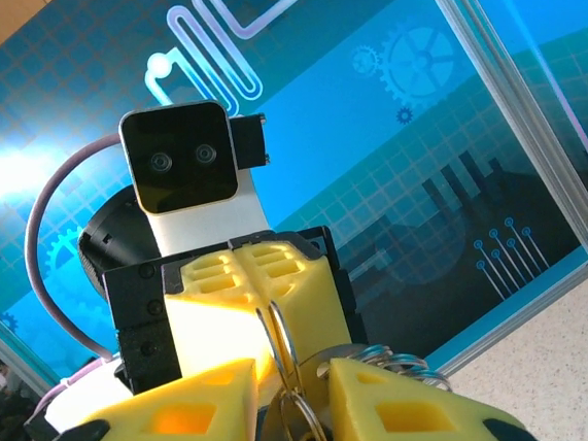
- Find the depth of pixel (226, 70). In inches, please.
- 27.5 inches
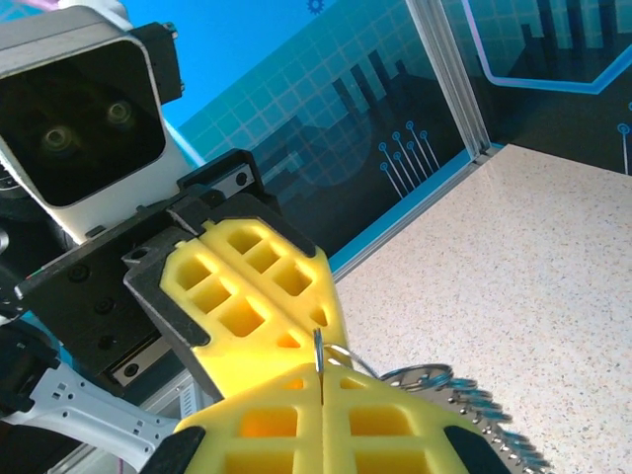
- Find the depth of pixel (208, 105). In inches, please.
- 26.1 inches
